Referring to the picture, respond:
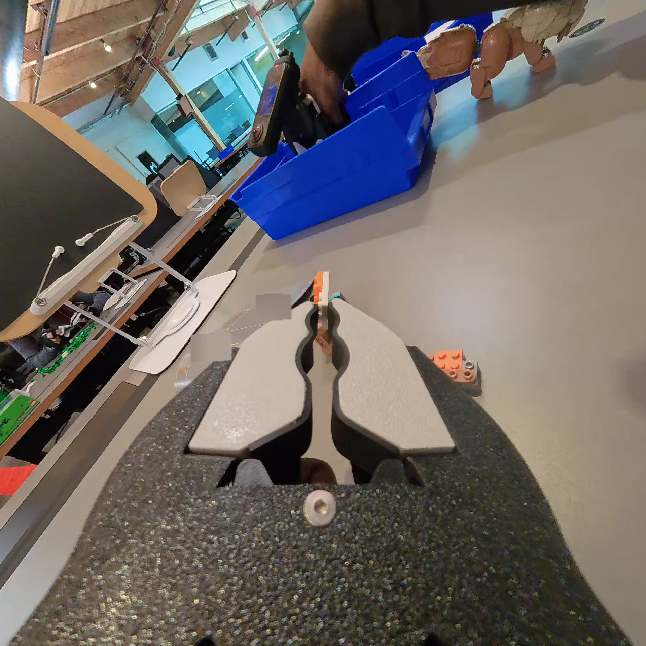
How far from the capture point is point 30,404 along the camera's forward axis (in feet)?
3.934

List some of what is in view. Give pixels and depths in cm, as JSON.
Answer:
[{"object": "grey table", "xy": [507, 279], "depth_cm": 19.7}, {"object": "dark screen", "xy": [52, 209], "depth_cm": 41.7}]

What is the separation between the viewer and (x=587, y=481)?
0.115 metres

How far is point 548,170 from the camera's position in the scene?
243 millimetres

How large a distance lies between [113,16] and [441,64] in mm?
7303

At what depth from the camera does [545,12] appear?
314 millimetres

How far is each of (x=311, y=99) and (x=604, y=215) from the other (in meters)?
0.381

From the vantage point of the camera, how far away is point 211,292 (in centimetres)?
50.9

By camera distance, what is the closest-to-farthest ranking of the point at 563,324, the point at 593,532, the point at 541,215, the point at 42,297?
the point at 593,532, the point at 563,324, the point at 541,215, the point at 42,297

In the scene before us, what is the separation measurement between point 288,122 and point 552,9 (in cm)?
33.9

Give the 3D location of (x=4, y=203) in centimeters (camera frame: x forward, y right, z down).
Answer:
(38.8, -45.5, -17.1)

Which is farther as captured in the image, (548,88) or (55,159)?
(55,159)

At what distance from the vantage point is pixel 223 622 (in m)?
0.038

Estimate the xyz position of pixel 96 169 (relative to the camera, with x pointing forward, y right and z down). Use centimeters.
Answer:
(46.2, -38.6, -26.3)

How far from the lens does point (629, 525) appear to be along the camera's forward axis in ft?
0.337

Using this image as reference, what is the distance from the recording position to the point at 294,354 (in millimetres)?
92

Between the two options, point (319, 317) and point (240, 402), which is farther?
point (319, 317)
